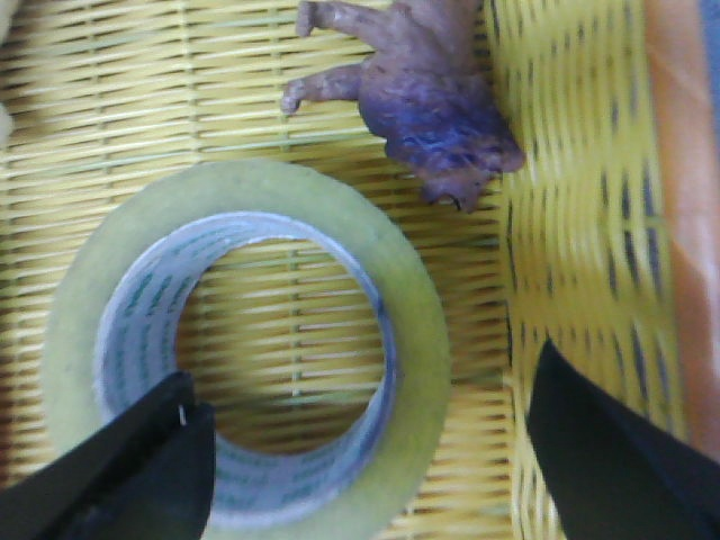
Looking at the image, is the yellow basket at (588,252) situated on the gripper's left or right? right
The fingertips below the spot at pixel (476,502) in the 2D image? no
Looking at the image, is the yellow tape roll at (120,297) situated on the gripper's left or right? left
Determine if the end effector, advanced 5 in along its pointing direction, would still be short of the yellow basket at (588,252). no
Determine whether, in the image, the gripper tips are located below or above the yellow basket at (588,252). below
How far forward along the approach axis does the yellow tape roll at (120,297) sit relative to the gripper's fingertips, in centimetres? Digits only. 4.2
